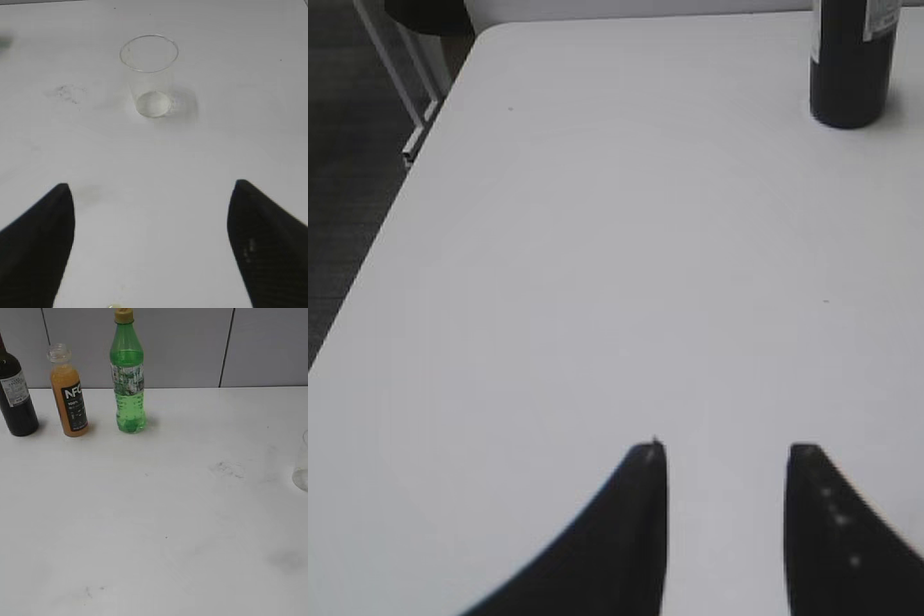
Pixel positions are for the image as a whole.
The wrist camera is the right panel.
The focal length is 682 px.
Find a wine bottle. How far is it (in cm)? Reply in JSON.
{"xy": [855, 62], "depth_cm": 48.4}
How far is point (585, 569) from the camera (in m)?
0.08
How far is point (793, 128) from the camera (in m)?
0.53
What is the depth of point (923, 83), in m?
0.56
